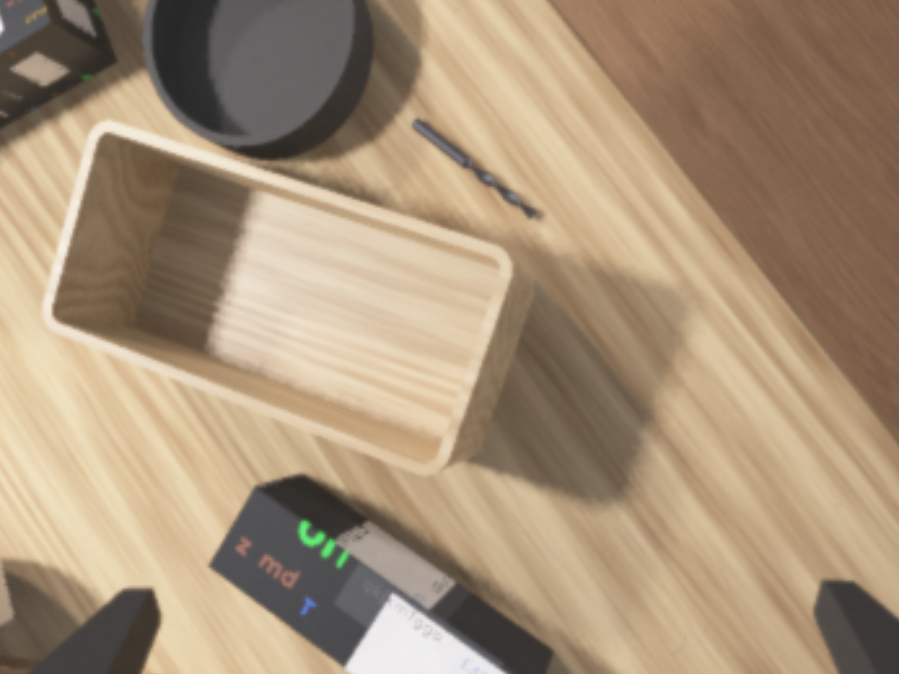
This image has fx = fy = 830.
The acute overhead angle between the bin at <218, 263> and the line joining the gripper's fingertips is 20 deg.
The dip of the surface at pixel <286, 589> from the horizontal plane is 0 deg.
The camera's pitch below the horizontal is 76 deg.
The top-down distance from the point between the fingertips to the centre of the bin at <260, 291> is 126 mm.
